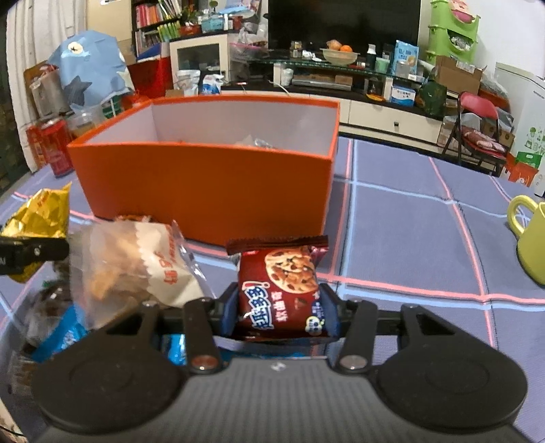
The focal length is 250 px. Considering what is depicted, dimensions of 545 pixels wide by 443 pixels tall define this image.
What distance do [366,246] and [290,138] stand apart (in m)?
0.17

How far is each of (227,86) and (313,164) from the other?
5.244 ft

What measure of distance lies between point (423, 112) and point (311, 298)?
1.52 m

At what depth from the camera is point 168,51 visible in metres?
1.41

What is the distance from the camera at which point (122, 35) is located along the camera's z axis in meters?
1.46

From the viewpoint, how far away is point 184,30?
1.32m

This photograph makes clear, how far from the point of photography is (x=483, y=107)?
3.091ft

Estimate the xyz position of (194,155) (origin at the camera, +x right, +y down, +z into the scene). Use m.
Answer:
(-0.063, -0.052, 0.174)

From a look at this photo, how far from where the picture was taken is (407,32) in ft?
3.64

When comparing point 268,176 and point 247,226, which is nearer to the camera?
point 268,176

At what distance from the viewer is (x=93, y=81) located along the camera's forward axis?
937mm

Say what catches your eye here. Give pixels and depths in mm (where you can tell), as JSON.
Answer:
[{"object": "green mug", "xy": [531, 238]}, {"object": "dark red chocolate cookie packet", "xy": [279, 283], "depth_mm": 129}, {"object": "orange box", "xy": [204, 183], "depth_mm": 190}, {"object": "clear-wrapped pastry", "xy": [129, 262]}]

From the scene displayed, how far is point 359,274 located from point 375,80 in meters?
1.54

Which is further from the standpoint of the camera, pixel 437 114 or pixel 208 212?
pixel 437 114

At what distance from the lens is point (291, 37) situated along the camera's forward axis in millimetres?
1382

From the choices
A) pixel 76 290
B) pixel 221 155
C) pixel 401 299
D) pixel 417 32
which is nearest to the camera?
pixel 76 290

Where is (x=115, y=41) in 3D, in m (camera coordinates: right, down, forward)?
(-1.067, -1.199, 1.043)

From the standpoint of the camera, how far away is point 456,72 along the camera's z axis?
3.447 ft
